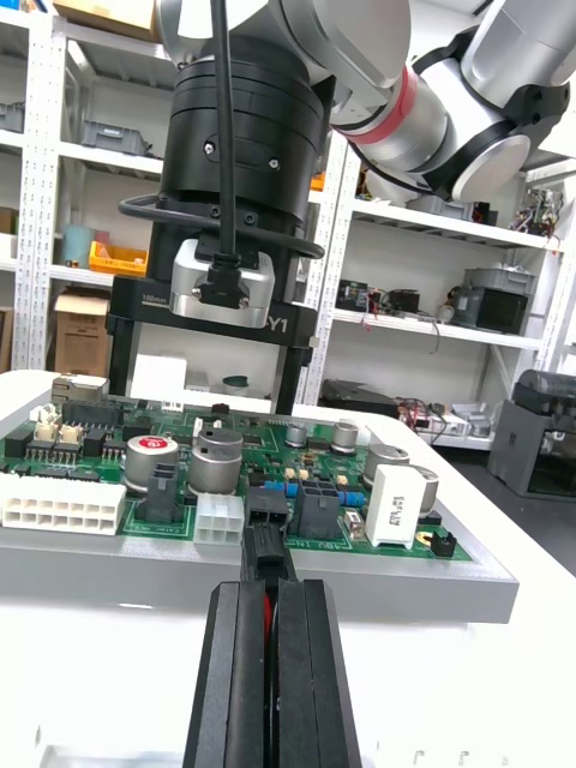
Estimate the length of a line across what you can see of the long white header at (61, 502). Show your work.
Physical span ≈ 1.7 cm
Edges: (59, 531), (63, 479)
Span in pixels = √((63 - 59)² + (531 - 479)²) = 52 px
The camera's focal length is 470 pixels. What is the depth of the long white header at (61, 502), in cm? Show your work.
Depth = focal length · physical span / span in pixels = 470 · 1.7 / 52 = 15.4 cm
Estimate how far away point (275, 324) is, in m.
0.26
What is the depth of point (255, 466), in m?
0.21
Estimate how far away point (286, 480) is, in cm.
20.5
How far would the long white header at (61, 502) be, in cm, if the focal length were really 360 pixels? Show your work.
Depth = focal length · physical span / span in pixels = 360 · 1.7 / 52 = 11.8 cm
